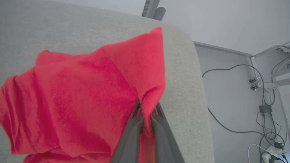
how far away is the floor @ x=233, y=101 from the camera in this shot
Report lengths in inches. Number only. 28.8
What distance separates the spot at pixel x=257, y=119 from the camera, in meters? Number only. 0.736
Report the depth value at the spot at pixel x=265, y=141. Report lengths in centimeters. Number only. 70.9
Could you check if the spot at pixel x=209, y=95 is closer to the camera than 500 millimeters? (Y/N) N
